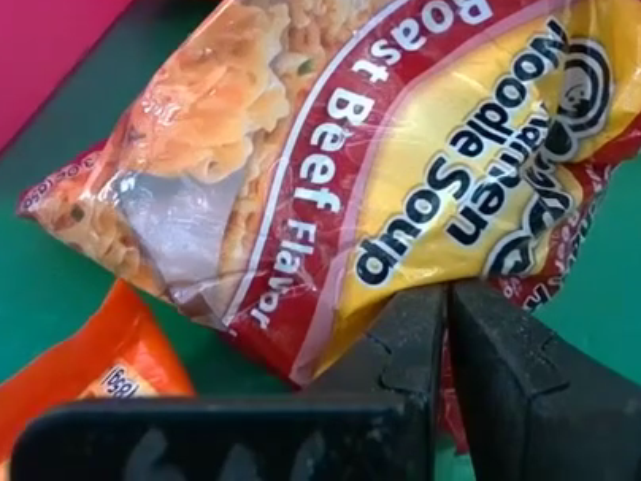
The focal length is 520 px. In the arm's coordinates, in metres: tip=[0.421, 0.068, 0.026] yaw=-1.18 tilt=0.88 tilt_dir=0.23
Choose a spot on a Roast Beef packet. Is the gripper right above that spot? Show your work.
Roast Beef packet: pixel (410, 148)
Where the gripper would land: (445, 289)
Offset right in the picture ≈ -0.011 m
Offset up in the picture ≈ 0.020 m
Picture right, in the arm's axes = (cos(yaw), sin(yaw)) = (cos(-1.18), sin(-1.18)) = (0.381, -0.925)
Picture up, in the arm's axes = (-sin(yaw), cos(yaw)) = (0.925, 0.381)
Move = offset right * picture right + offset up * picture up = -0.011 * (0.381, -0.925) + 0.020 * (0.925, 0.381) = (0.014, 0.018) m
Target = tip + move = (0.421, 0.068) + (0.014, 0.018) = (0.435, 0.086) m
Distance to move = sqrt(0.014^2 + 0.018^2) = 0.023 m
Lined up (within 0.02 m)? 0.023 >= 0.02, so no
